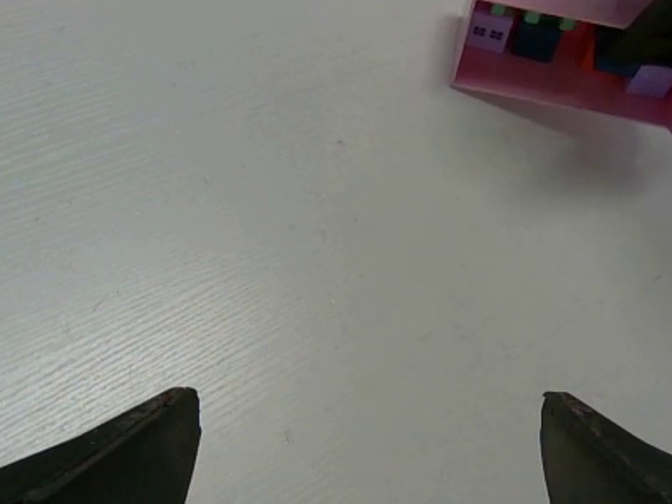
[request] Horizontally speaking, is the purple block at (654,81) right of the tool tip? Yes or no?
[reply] Yes.
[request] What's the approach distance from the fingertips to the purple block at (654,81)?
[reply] Approximately 34.1 cm.
